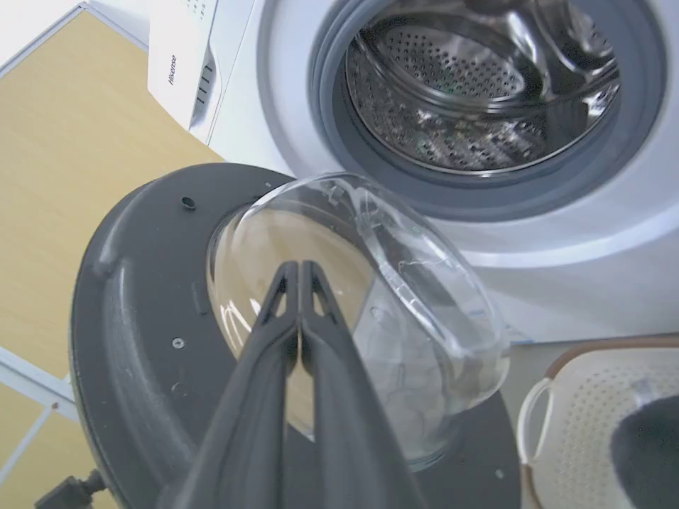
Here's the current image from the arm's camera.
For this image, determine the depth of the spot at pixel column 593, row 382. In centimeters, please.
About 51 centimeters.
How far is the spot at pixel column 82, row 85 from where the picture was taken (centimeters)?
Somewhere near 96 centimeters.
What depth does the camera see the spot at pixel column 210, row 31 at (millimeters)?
Approximately 392 millimeters.
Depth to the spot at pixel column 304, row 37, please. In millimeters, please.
Approximately 373 millimeters.
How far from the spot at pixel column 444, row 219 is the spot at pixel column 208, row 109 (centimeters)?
Best guess: 38 centimeters.
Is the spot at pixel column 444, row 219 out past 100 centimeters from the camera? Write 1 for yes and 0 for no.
0
